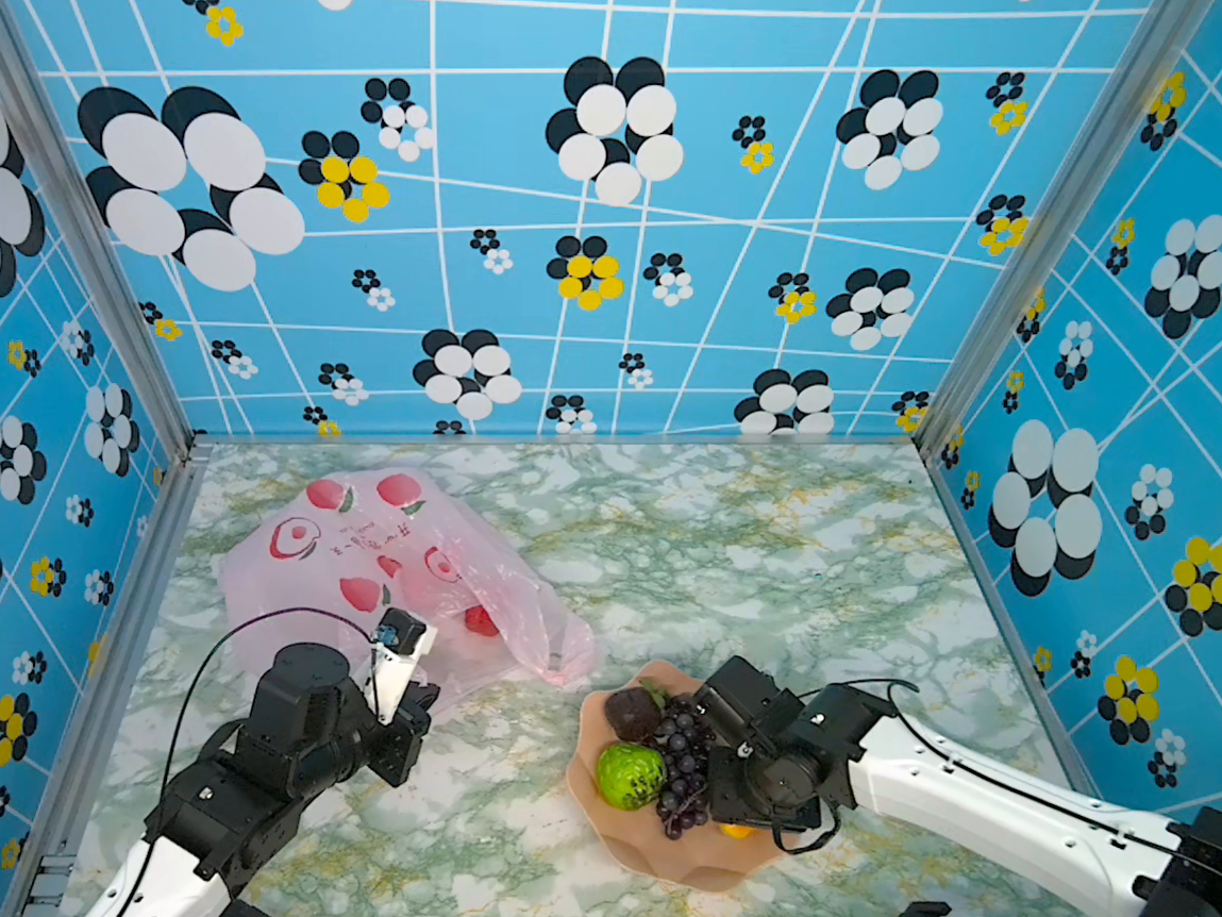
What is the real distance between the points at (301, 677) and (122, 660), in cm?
57.0
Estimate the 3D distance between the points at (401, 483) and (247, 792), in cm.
48.1
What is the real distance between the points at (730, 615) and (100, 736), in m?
0.805
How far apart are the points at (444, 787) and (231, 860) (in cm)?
39.8
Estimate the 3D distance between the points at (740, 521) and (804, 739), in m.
0.576
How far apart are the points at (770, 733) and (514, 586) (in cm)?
35.3
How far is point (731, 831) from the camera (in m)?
0.802
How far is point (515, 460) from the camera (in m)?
1.211
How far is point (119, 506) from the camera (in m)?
1.137
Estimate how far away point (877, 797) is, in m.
0.559
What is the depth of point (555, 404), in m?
1.227
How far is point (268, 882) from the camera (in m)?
0.826
